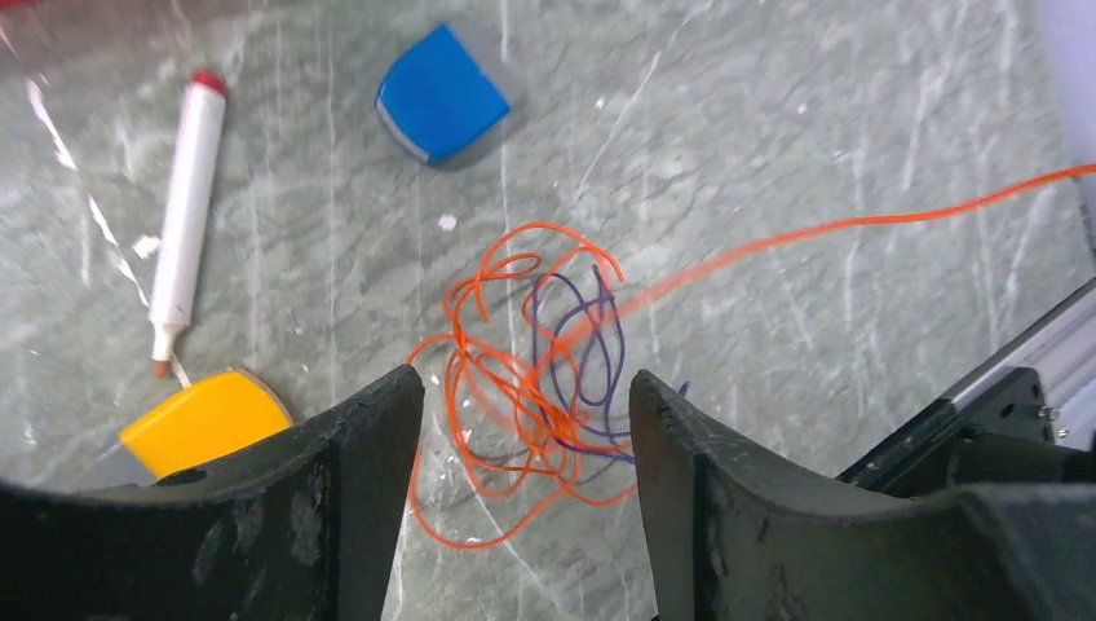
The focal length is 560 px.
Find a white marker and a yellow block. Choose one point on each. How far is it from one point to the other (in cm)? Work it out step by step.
White marker: pixel (203, 100), depth ~ 20.0 cm
Yellow block: pixel (226, 413), depth ~ 19.5 cm
Gap across the image ~ 11.3 cm
Depth gap = 20.0 - 19.5 = 0.5 cm
Total distance = sqrt(gap across the image**2 + depth gap**2) = sqrt(11.3**2 + 0.5**2) = 11.3 cm
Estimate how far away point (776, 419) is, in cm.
31.8
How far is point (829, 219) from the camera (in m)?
0.33
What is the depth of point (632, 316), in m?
0.28
